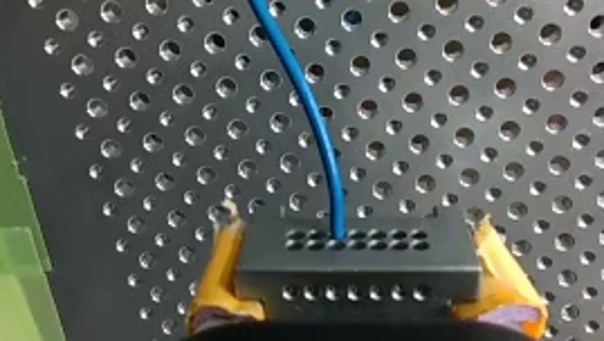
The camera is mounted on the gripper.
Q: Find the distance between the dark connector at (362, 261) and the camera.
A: 116mm
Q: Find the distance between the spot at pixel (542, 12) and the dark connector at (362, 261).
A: 197mm
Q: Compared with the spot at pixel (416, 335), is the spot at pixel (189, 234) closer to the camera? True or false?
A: false
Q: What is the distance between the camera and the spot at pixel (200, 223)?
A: 331mm
